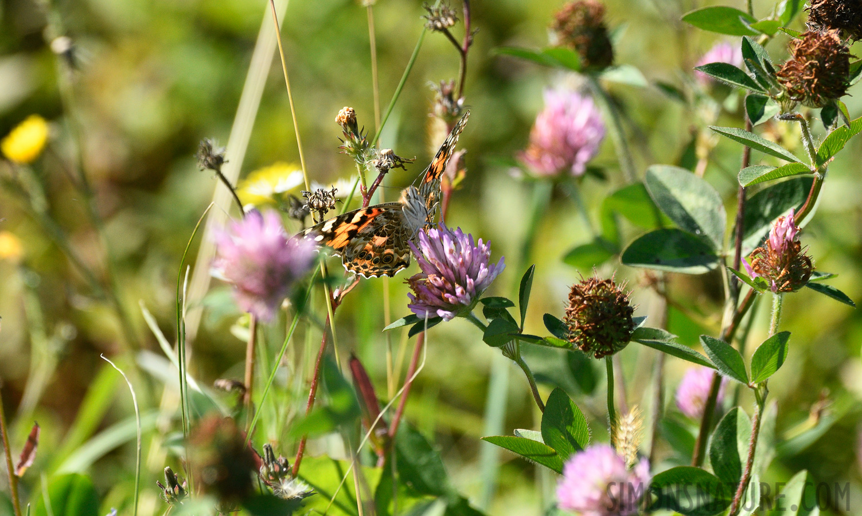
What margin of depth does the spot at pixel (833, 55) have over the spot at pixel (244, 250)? 0.041m
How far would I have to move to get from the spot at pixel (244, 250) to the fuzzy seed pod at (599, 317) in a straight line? 0.099m
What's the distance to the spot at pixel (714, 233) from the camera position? 0.287m
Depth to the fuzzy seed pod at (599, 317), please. 0.241m
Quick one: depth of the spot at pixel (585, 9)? 0.348m
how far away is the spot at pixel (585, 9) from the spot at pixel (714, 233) 0.111m
